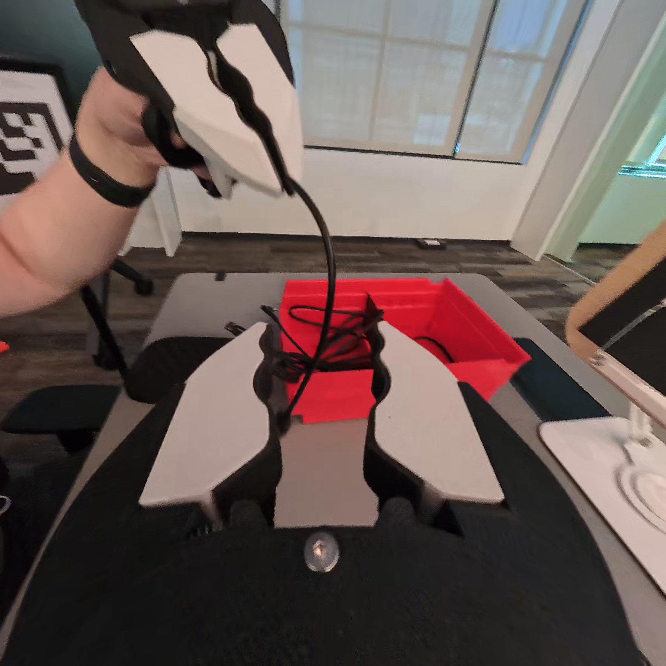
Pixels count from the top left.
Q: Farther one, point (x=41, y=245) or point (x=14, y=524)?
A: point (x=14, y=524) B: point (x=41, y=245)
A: A: point (x=14, y=524)
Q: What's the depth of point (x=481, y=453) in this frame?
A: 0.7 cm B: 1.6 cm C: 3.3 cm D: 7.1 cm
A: D: 7.1 cm
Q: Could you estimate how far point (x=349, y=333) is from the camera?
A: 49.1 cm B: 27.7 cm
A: A: 49.1 cm
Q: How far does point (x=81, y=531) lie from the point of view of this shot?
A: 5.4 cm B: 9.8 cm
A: A: 5.4 cm
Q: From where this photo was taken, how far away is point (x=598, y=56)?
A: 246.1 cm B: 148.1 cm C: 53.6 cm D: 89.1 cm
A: A: 246.1 cm
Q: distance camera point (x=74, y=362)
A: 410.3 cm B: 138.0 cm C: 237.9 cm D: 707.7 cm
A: B: 138.0 cm
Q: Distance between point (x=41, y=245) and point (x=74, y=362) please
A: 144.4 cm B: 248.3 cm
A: A: 144.4 cm
